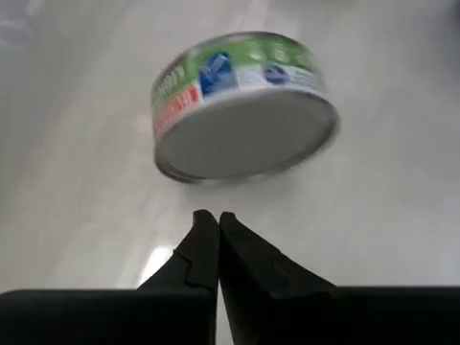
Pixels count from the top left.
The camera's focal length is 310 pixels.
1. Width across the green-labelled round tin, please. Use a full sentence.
The breadth of the green-labelled round tin is about 7.4 cm.
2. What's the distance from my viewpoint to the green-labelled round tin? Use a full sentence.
The depth of the green-labelled round tin is 12.0 cm.
